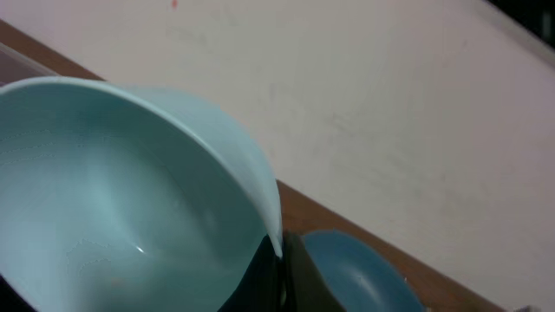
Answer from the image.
[request] What's the spatial distance between the point at (84,198) and the pale bowl at (114,191), in centimeters? Just the number.
[reply] 1.2
[request] What's the length of the vector from the point at (433,278) to the point at (167,16), in centimeters? Just the number.
[reply] 63.2
[request] The pale bowl at (114,191) closer than 6.2 centimetres to the lens? True or false?
[reply] False.
